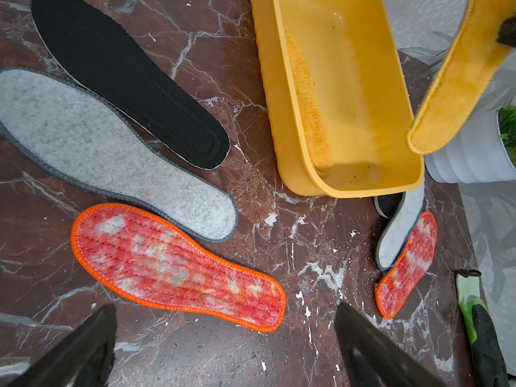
**Question:** What length does the red-orange insole at [177, 268] have?
(1) 5.4 inches
(2) 9.4 inches
**Answer:** (2) 9.4 inches

**Question:** From where this photo was taken, how far away is the black insole at [126, 80]?
(1) 18.6 inches
(2) 9.1 inches
(3) 4.5 inches
**Answer:** (2) 9.1 inches

**Question:** Estimate the true distance between the red-orange insole at [177, 268] and the grey insole at [106, 154].
(1) 5.0 inches
(2) 3.0 inches
**Answer:** (1) 5.0 inches

